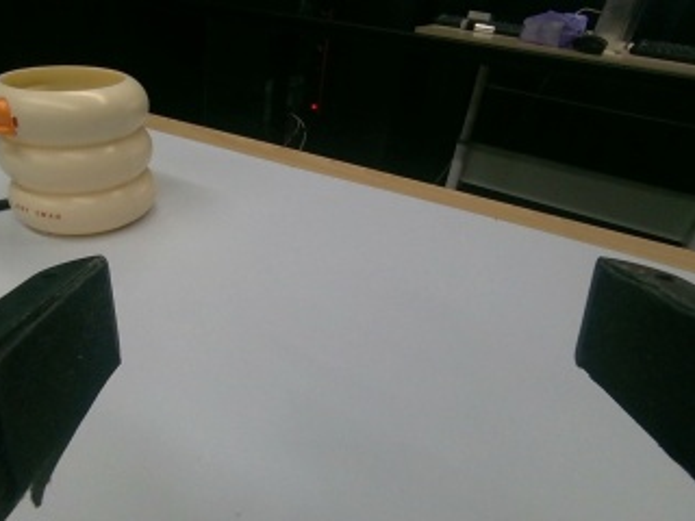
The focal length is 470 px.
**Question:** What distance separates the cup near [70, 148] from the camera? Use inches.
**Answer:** 11.1

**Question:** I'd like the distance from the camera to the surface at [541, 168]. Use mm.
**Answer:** 1576

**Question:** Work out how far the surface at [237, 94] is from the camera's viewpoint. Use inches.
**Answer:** 64.5

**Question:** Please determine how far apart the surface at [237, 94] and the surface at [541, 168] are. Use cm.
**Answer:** 105.3

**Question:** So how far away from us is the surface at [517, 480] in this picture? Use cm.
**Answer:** 20.0

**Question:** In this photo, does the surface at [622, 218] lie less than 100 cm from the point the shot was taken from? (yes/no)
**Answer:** no

